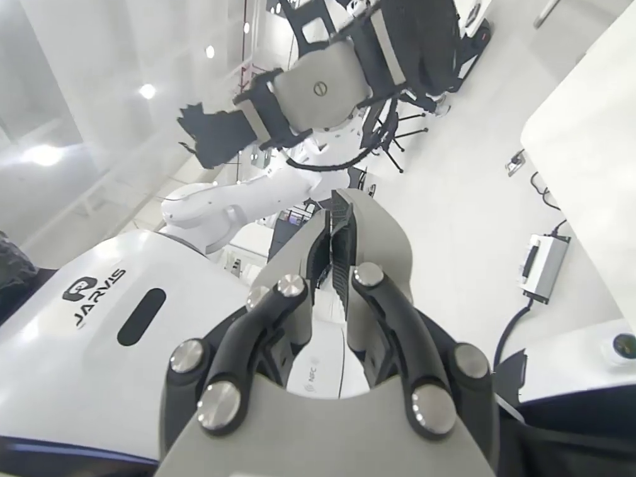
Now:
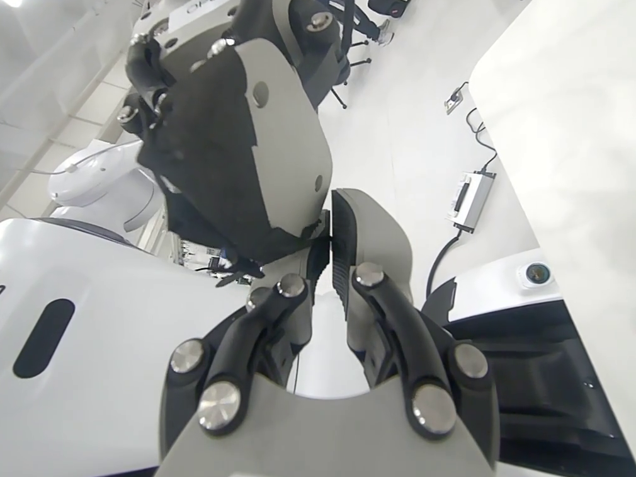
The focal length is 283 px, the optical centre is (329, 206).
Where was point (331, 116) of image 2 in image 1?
[388, 181]
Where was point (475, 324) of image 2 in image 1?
[553, 407]
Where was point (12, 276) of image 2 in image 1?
[130, 265]
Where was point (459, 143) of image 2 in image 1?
[524, 206]
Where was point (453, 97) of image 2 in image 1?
[514, 160]
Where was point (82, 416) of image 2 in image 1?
[154, 391]
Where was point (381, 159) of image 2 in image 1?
[437, 221]
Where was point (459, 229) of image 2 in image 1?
[531, 297]
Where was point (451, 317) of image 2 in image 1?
[522, 397]
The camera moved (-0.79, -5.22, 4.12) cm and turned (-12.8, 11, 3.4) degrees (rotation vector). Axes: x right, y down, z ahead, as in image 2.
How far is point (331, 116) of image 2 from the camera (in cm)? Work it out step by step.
Match in image 1: (388, 181)
Lens distortion: small
Without the rotation = (388, 181) rotated by (12.8, -11, -3.4) degrees = (331, 114)
Disparity in y = 114 − 116 = -2 px, too small to triangulate
Depth ≈ 407.1 cm
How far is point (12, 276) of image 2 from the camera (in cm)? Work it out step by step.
Match in image 1: (130, 265)
Lens distortion: small
Without the rotation = (130, 265) rotated by (12.8, -11, -3.4) degrees = (46, 220)
Disparity in y = 220 − 276 = -56 px
Pixels from centre = 220 − 206 = 14 px
Depth = (focal length × move down − pixels from centre × move ahead) / disparity = (283 × (-5.22) − 14 × 4.12) / (-56) = (-1477.26 − 57.68) / (-56) = -1534.94 / (-56) = 27.4 cm
